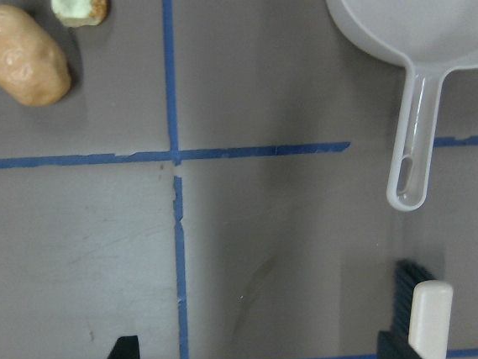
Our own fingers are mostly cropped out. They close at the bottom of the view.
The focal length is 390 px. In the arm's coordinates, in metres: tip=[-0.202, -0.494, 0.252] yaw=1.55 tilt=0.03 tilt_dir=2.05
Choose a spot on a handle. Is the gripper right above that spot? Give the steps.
Handle: pixel (414, 138)
Where the gripper would land: (233, 231)
Offset right in the image ≈ 0.158 m
Offset up in the image ≈ 0.092 m
Image right, in the arm's axes = (cos(yaw), sin(yaw)) = (cos(1.55), sin(1.55)) = (0.021, 1.000)
Image up, in the arm's axes = (-sin(yaw), cos(yaw)) = (-1.000, 0.021)
Move = offset right * image right + offset up * image up = 0.158 * (0.021, 1.000) + 0.092 * (-1.000, 0.021) = (-0.089, 0.160) m
Goal = tip + move = (-0.202, -0.494) + (-0.089, 0.160) = (-0.291, -0.334) m
Distance to move = sqrt((-0.089)^2 + 0.160^2) = 0.183 m
Lined up (within 0.02 m)? 0.183 >= 0.02, so no
